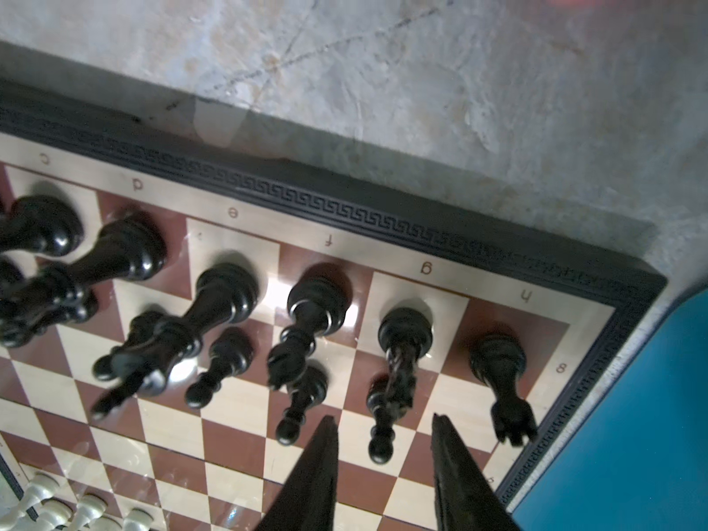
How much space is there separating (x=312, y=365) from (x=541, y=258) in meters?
0.086

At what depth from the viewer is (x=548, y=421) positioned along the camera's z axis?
10.4cm

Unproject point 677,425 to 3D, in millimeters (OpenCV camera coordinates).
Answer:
(97, 45, 81)

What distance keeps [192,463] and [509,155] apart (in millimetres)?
197

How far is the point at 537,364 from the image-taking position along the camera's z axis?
95 millimetres

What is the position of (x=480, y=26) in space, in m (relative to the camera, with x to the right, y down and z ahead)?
(0.033, -0.059, 0.075)

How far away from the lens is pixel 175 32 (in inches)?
3.69

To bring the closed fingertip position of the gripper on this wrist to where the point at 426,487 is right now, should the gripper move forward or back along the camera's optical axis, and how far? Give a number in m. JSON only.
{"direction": "forward", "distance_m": 0.039}

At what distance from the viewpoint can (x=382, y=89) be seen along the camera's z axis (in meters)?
0.087

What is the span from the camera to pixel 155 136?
95 millimetres

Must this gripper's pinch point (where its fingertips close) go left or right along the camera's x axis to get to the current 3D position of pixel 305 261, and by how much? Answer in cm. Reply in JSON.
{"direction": "left", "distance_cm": 2.4}

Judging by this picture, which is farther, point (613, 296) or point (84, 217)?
point (84, 217)

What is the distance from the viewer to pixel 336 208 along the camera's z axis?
0.088 metres

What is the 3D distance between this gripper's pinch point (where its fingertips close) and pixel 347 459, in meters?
0.054

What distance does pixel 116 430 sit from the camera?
16.5 cm

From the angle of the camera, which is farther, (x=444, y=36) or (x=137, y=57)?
(x=137, y=57)

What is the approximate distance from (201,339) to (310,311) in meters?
0.030

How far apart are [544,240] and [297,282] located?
0.249 ft

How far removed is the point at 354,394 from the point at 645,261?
0.110 meters

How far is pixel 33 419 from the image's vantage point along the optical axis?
0.576ft

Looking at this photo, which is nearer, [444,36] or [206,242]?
[444,36]

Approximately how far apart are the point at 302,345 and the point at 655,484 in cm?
11.4

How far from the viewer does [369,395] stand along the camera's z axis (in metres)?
0.113

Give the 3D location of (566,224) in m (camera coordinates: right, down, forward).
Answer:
(0.068, -0.012, 0.089)

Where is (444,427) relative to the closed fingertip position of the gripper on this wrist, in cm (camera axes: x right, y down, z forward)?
(1.7, -0.6, -1.0)
